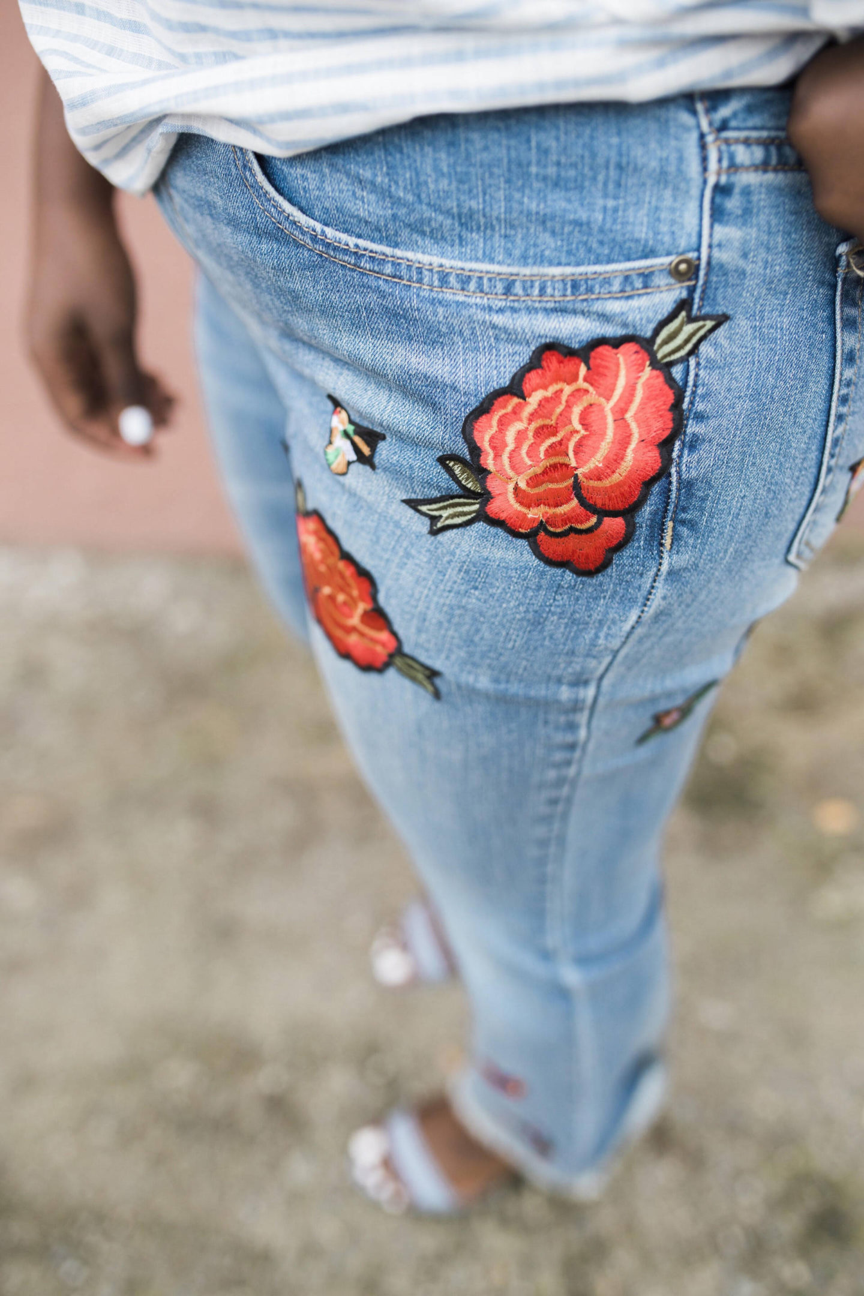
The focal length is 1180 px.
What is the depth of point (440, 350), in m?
0.431
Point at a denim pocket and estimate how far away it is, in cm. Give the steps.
Location: (467, 272)
Edges: (253, 198), (684, 292)
Apparent span = sqrt((684 - 253)^2 + (292 - 198)^2) = 441 px
Real span ≈ 15.5 cm
Distance from the camera = focal length * real span / apparent span = 1180 * 15.5 / 441 = 41.5 cm
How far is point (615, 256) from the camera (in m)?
0.405
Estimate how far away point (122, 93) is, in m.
0.447
